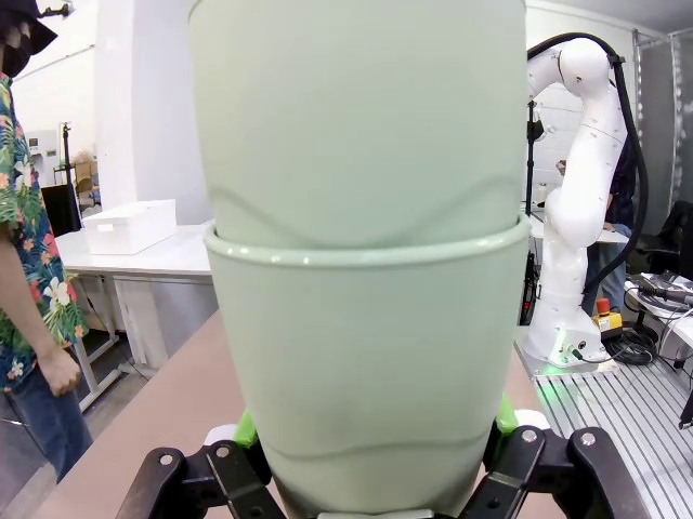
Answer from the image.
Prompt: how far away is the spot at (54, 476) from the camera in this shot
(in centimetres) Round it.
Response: I'd estimate 123 centimetres.

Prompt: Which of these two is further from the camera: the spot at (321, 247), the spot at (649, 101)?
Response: The spot at (649, 101) is further away.

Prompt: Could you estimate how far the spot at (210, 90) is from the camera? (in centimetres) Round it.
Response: It's about 6 centimetres away.

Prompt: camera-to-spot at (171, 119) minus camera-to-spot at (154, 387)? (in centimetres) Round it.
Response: Estimated 148 centimetres.

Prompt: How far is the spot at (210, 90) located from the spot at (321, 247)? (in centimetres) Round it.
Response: roughly 3 centimetres

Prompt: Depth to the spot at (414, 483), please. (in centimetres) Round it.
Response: I'd estimate 9 centimetres.

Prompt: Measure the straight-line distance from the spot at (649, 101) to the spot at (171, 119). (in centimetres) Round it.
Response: Roughly 423 centimetres.

